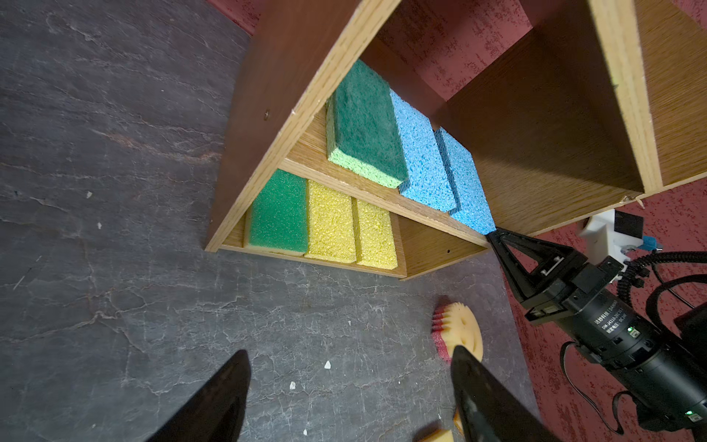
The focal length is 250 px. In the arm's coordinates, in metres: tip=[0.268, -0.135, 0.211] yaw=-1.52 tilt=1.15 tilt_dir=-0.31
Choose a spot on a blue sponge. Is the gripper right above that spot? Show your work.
Blue sponge: at (425, 186)
Spot straight below the gripper: (210, 378)
Offset right in the image ~ 0.106 m
Offset up in the image ~ 0.143 m
Image right, in the arm's axes = (cos(yaw), sin(yaw)) = (cos(-1.52), sin(-1.52)) = (0.051, -0.999)
Image up, in the arm's axes = (-sin(yaw), cos(yaw)) = (0.999, 0.051)
Move = offset right * image right + offset up * image up = 0.106 * (0.051, -0.999) + 0.143 * (0.999, 0.051) = (0.148, -0.099) m
Target = tip + move = (0.268, -0.135) + (0.148, -0.099) = (0.416, -0.234) m
Length of the move = sqrt(0.148**2 + (-0.099)**2) = 0.178 m
Lined up (within 0.02 m)? 0.178 >= 0.02, so no
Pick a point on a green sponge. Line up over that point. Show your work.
Green sponge: at (364, 146)
Spot straight below the gripper: (210, 378)
Offset right in the image ~ 0.025 m
Offset up in the image ~ 0.134 m
Image right, in the arm's axes = (cos(yaw), sin(yaw)) = (cos(-1.52), sin(-1.52)) = (0.051, -0.999)
Image up, in the arm's axes = (-sin(yaw), cos(yaw)) = (0.999, 0.051)
Move = offset right * image right + offset up * image up = 0.025 * (0.051, -0.999) + 0.134 * (0.999, 0.051) = (0.135, -0.018) m
Target = tip + move = (0.268, -0.135) + (0.135, -0.018) = (0.403, -0.153) m
Length of the move = sqrt(0.135**2 + (-0.018)**2) = 0.136 m
Lined up before the move (within 0.02 m)? 0.136 >= 0.02, so no
